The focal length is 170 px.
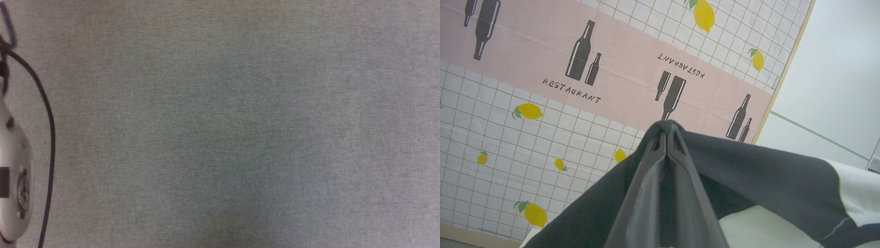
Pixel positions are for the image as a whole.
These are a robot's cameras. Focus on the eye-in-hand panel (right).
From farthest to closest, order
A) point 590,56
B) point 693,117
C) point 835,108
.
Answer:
point 835,108
point 693,117
point 590,56

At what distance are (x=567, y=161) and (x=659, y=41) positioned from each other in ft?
1.704

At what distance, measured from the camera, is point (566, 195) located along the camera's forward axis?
61.2 cm

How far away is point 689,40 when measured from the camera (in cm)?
57.0

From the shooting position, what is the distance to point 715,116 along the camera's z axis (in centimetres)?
63.1

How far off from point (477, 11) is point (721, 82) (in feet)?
2.574

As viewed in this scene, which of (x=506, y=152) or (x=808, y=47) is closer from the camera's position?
(x=506, y=152)

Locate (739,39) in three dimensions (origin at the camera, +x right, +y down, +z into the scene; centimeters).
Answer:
(28.9, -28.2, 60.2)

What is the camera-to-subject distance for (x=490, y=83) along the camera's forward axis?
20.00 inches

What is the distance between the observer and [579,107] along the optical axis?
56.6 cm

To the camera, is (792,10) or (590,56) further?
(792,10)

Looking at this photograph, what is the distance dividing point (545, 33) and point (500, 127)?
34.5 cm

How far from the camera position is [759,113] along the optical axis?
0.661 m

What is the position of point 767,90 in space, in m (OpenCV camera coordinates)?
(0.422, -0.107, 0.650)

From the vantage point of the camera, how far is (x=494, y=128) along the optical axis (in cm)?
53.9

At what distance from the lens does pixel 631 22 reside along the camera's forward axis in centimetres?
52.5

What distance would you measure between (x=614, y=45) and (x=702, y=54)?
29.7 centimetres
